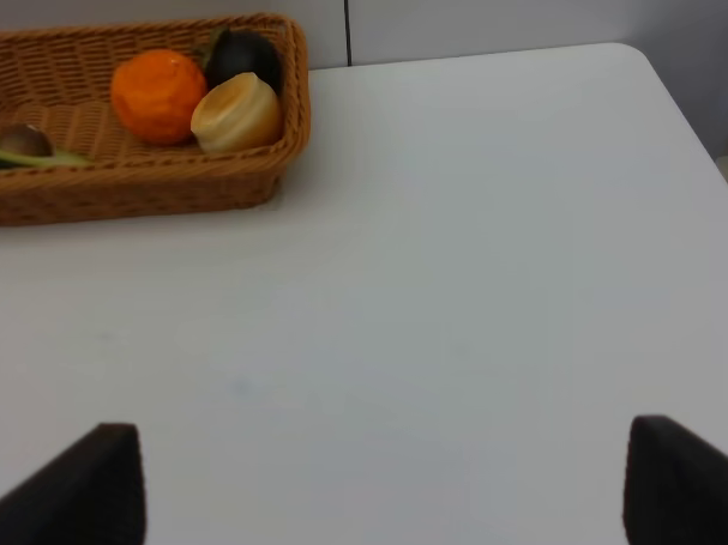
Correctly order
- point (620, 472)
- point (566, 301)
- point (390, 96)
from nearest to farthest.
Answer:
point (620, 472)
point (566, 301)
point (390, 96)

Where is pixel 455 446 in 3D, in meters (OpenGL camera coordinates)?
(0.050, -0.096, -0.399)

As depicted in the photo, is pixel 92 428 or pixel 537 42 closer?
pixel 92 428

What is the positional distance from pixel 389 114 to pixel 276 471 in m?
0.323

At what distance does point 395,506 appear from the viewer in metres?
0.378

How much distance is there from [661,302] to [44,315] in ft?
1.299

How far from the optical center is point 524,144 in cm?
56.6

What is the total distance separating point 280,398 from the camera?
0.425 meters

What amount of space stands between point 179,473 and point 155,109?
27.9 cm

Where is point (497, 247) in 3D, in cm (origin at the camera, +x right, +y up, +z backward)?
(9.1, 1.7, -49.6)

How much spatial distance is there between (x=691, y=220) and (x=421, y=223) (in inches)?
7.27

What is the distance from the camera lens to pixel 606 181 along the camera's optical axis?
53.3 centimetres

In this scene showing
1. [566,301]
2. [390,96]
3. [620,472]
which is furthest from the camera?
[390,96]

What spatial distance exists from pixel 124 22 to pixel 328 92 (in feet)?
0.595

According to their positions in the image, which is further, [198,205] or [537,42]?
[537,42]

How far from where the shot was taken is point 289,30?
0.588 m

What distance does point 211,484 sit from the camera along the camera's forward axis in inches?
15.42

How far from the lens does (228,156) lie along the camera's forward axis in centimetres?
48.4

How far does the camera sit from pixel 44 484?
0.312ft

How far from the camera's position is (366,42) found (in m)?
0.634

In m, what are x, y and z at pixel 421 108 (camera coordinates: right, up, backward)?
(0.048, 0.137, -0.603)

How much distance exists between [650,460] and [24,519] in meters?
0.086

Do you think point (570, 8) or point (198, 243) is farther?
point (570, 8)
